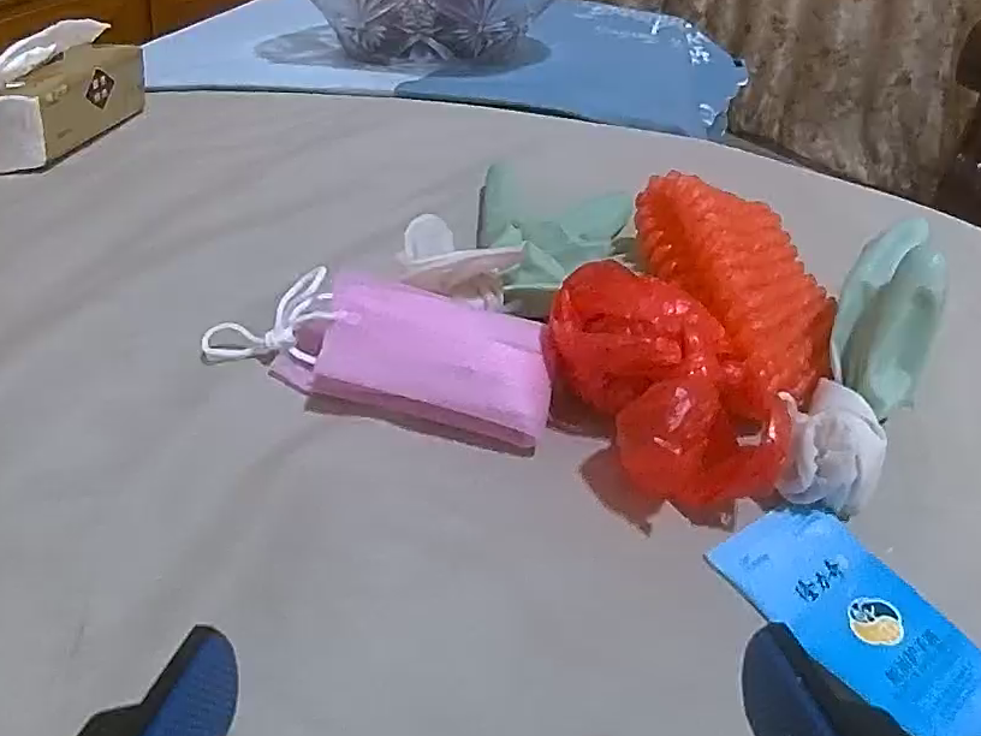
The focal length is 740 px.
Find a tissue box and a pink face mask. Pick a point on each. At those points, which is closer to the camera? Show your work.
Tissue box: pixel (21, 126), depth ~ 36.4 cm
Pink face mask: pixel (396, 349), depth ~ 22.1 cm
Depths: 22.1 < 36.4
Closer to the camera: pink face mask
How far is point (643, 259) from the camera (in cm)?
27.5
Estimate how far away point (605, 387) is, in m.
0.216
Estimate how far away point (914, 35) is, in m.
1.544
